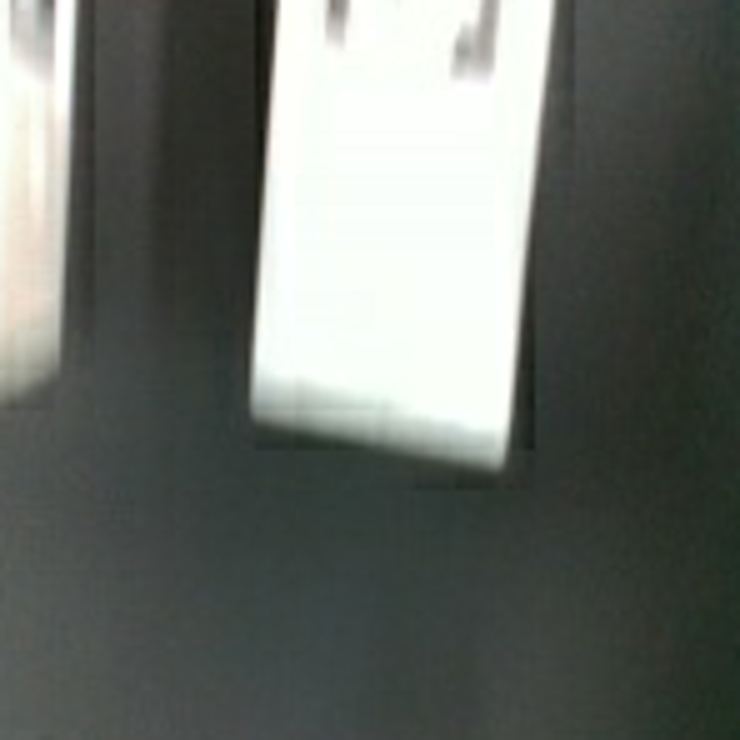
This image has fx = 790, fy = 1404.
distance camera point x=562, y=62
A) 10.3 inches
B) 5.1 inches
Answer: B)
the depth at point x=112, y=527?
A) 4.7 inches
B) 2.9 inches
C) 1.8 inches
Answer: A)
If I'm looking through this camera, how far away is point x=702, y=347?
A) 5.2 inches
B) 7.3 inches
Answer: A)
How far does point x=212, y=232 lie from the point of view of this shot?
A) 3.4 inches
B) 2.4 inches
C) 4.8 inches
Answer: C)
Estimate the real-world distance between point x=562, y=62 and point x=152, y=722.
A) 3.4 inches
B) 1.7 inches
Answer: A)
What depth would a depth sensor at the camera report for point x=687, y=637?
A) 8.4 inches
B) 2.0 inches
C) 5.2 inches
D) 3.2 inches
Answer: C)
